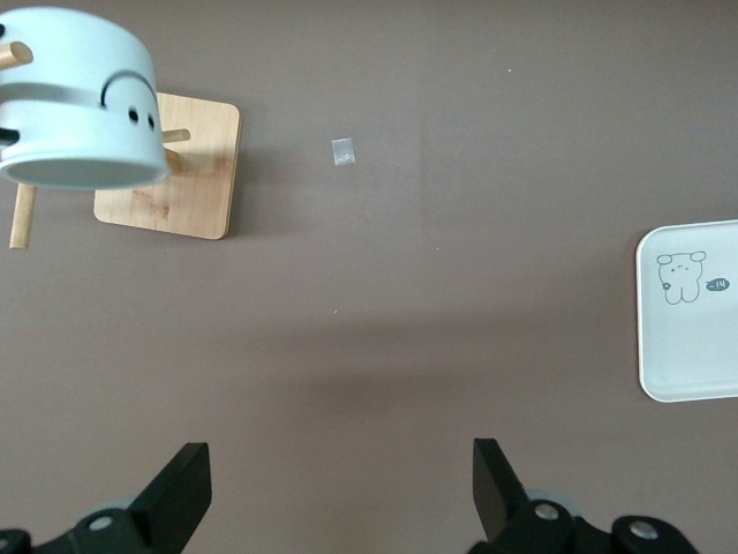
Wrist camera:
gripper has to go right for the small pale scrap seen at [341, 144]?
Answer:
No.
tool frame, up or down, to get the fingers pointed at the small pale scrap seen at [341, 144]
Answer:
Up.
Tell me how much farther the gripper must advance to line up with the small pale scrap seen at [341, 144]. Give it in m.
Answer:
0.383m.
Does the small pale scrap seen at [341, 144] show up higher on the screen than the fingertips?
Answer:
Yes.
